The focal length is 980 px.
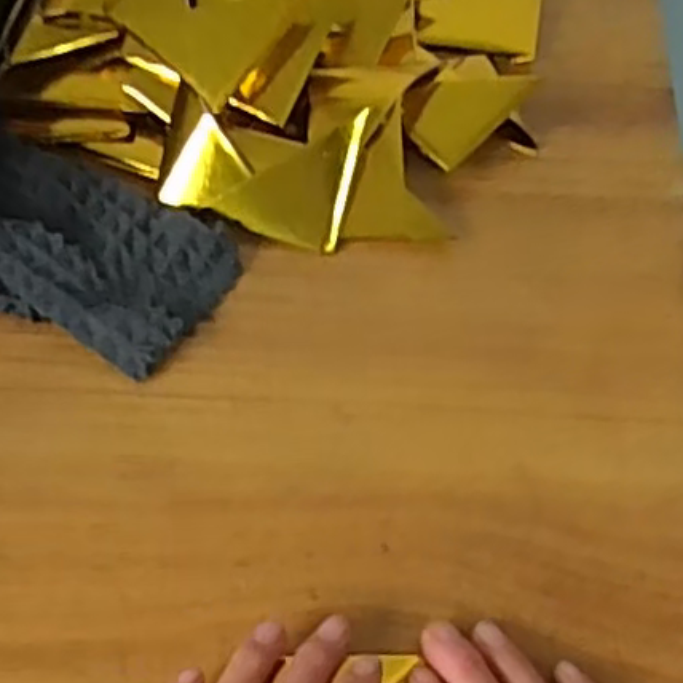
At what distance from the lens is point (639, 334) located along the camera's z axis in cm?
48.2

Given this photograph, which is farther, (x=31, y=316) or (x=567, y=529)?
(x=31, y=316)

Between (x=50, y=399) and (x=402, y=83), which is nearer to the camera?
(x=50, y=399)

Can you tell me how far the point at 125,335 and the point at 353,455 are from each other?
0.391 feet

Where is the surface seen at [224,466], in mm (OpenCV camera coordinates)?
(-52, 56, 437)

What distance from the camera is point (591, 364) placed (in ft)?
1.546

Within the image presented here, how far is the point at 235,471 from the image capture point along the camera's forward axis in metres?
0.436

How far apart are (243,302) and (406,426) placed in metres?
0.104

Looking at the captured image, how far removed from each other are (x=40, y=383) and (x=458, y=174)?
0.785 ft

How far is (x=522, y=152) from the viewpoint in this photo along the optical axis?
21.50 inches

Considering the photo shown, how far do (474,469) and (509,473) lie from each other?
0.016m

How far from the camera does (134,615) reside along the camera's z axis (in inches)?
15.85

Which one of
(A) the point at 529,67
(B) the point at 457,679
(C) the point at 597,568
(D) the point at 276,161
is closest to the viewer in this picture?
(B) the point at 457,679

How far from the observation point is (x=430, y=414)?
17.92 inches

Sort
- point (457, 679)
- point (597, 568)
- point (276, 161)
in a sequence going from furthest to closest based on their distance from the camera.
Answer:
point (276, 161), point (597, 568), point (457, 679)

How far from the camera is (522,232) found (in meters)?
0.517

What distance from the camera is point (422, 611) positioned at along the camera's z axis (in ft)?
1.314

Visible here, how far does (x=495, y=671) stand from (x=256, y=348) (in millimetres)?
188

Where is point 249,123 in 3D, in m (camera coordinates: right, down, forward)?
(-0.046, -0.110, 0.511)

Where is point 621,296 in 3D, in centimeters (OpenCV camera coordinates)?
(14.2, -2.3, 49.5)

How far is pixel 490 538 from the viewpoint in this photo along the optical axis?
1.389 ft

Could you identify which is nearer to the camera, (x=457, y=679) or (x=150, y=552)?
(x=457, y=679)

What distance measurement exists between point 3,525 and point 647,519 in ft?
0.915
